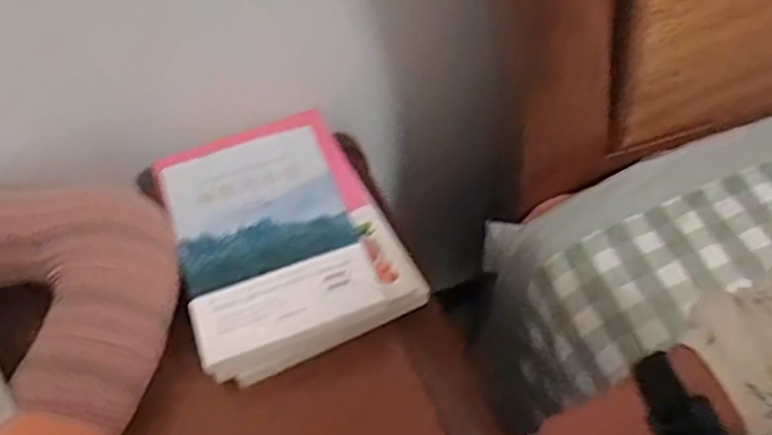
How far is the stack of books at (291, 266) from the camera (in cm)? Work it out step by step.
Opposite edges: (223, 138), (323, 352)
Physical size: about 20.6 cm
Size in pixels = sqrt((323 - 223)^2 + (352 - 138)^2) = 236 px
Focal length: about 670 px
Depth = focal length * physical size / size in pixels = 670 * 20.6 / 236 = 58.5 cm
